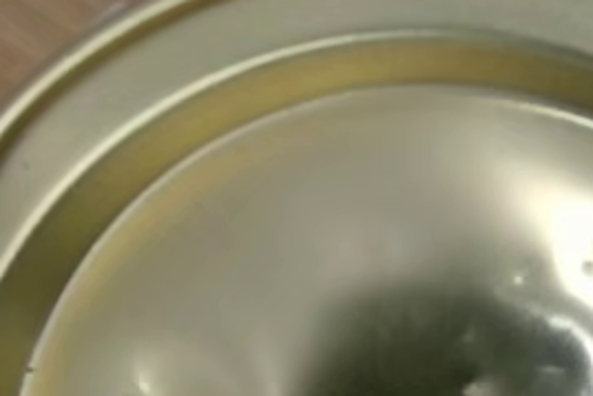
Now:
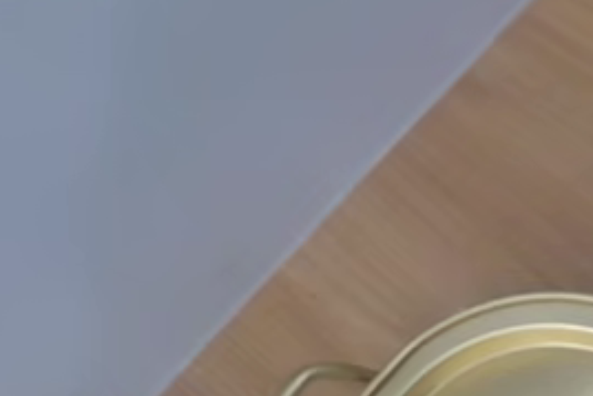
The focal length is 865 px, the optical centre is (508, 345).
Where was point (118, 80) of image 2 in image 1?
out of view
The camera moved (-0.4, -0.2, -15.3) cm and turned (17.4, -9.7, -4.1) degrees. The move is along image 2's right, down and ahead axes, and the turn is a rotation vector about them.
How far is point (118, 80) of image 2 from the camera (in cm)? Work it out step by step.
In image 1: out of view, so can't triangulate
Depth by eye ≈ 30.2 cm
